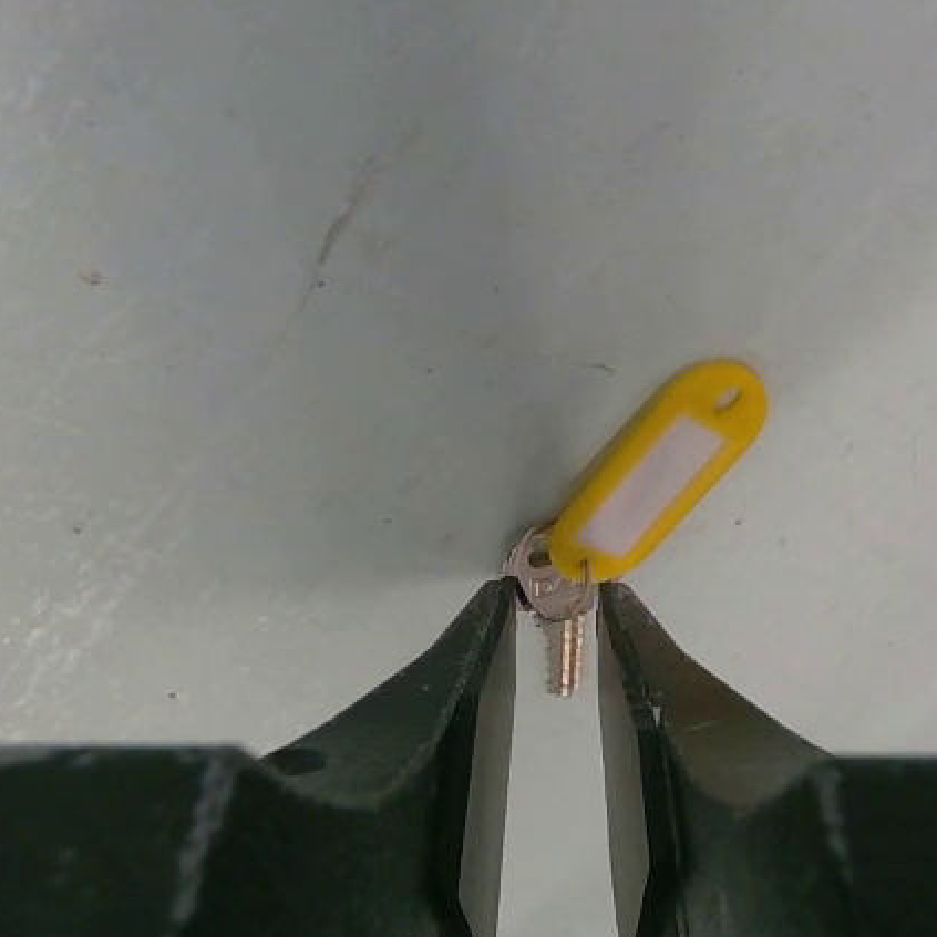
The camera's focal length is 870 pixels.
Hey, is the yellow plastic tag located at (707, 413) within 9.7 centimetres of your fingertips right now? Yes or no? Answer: Yes
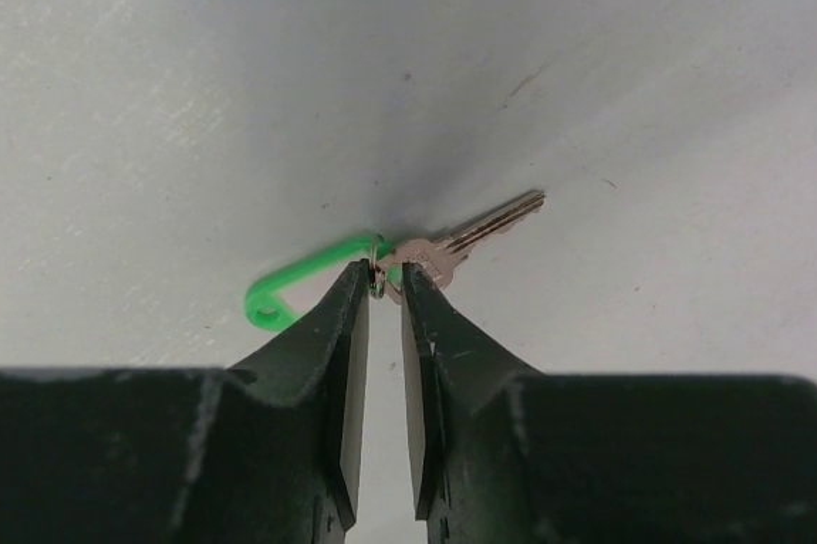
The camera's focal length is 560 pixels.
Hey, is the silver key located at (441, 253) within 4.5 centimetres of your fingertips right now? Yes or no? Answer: Yes
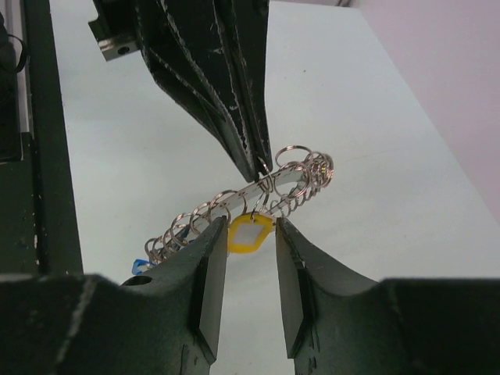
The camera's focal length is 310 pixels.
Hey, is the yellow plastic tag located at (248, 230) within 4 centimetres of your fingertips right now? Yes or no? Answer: Yes
